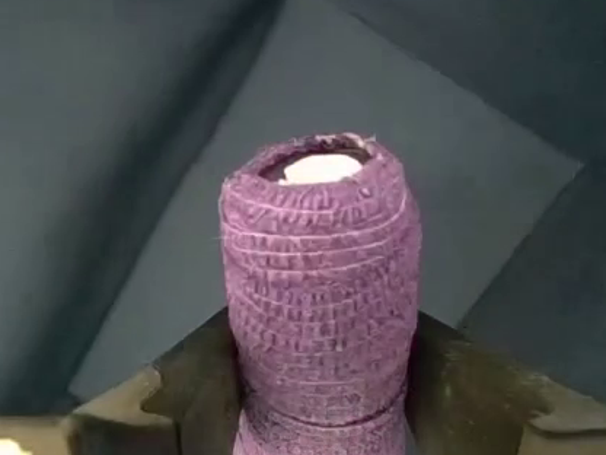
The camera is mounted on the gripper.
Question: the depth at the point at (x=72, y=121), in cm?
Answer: Approximately 20.1 cm.

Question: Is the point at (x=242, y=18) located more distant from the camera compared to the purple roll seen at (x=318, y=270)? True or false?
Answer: true

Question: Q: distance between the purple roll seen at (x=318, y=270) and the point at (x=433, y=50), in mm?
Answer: Approximately 231 mm.

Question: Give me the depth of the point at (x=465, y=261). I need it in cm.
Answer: Somewhere near 29.2 cm.

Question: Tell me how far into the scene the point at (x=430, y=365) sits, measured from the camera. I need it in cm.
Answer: Its depth is about 8.3 cm.

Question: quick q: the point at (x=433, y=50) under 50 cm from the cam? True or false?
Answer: true

